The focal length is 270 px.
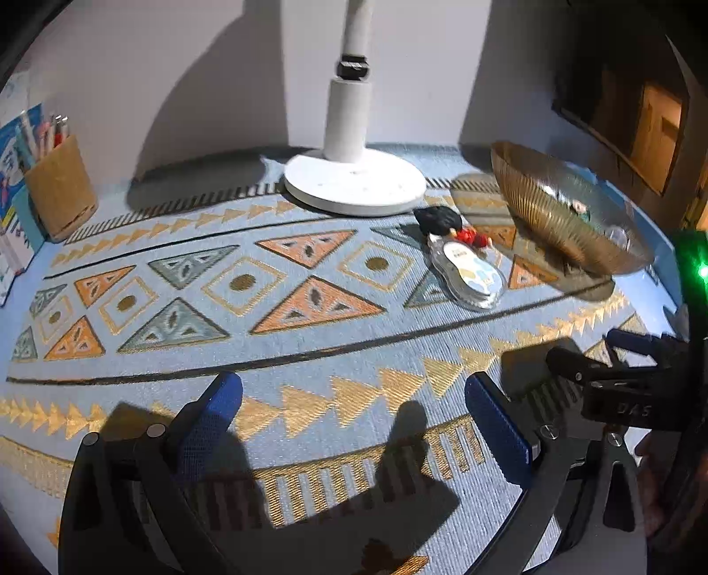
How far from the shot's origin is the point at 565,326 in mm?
178

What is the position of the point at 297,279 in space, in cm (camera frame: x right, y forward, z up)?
(-3.7, 18.6, 1.1)

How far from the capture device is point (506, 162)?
8.69 inches

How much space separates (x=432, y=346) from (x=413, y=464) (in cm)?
7.2

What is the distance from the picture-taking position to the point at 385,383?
0.463ft

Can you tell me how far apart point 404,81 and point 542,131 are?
315 mm

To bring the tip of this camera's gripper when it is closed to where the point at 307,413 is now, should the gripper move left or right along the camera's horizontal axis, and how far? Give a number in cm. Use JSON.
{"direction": "left", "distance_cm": 2.1}

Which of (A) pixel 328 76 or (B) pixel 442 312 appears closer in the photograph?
(B) pixel 442 312

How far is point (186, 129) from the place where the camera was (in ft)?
0.85

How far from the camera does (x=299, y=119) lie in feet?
0.99

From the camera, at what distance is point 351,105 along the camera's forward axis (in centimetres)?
23.5

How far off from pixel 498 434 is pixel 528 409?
0.277ft

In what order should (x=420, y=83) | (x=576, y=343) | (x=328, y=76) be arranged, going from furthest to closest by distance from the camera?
1. (x=420, y=83)
2. (x=328, y=76)
3. (x=576, y=343)

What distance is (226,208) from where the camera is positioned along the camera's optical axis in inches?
9.45

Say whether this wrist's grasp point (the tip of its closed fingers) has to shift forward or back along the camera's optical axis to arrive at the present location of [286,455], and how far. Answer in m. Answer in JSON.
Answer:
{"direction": "back", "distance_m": 0.020}

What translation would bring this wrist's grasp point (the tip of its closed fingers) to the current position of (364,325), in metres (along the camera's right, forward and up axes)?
(0.009, 0.035, 0.016)

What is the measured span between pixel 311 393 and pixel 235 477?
2.38 inches

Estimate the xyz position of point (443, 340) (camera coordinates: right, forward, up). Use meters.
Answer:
(0.058, 0.163, -0.028)

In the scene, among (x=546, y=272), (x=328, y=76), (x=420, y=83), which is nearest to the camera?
(x=546, y=272)

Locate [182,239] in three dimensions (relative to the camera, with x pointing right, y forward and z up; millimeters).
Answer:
(-150, 205, 50)

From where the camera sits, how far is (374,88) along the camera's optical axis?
0.935 ft

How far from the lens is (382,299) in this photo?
181 millimetres

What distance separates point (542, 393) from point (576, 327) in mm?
90

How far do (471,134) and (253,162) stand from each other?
345mm

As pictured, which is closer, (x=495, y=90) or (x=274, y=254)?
(x=274, y=254)

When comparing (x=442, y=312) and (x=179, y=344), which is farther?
(x=442, y=312)

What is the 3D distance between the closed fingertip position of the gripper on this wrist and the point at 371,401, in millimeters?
23
